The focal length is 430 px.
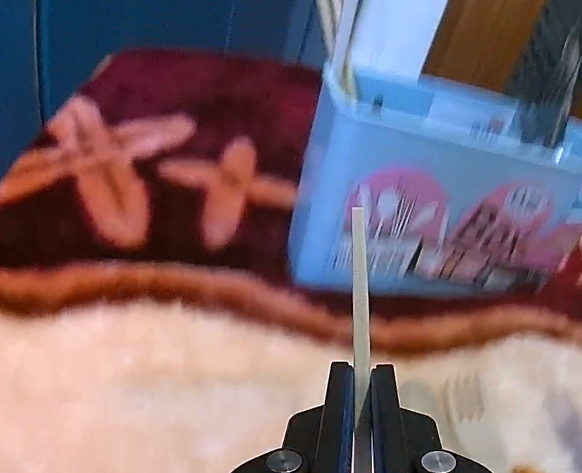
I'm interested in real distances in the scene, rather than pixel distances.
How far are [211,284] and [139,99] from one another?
0.219m

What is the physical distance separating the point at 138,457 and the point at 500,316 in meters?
0.218

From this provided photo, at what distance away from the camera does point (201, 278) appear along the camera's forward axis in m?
0.229

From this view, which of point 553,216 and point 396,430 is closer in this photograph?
point 396,430

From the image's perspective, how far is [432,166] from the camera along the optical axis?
19.1 centimetres

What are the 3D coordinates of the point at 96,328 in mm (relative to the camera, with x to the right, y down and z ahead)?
(-96, 43, 194)

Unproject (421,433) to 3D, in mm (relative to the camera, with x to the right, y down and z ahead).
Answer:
(27, 43, 85)

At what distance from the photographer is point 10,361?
0.562ft

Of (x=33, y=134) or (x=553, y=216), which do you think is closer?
(x=553, y=216)

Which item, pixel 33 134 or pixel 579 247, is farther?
pixel 33 134

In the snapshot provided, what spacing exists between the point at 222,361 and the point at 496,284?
0.178 metres

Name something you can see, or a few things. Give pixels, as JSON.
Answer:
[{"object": "pale chopstick", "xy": [360, 302]}]

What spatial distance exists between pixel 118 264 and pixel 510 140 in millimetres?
248

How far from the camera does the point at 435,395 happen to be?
195 millimetres

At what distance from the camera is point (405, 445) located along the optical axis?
0.081 metres

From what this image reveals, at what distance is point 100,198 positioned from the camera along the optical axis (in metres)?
0.262

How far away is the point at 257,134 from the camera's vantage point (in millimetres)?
346

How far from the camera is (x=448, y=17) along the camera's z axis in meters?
1.258
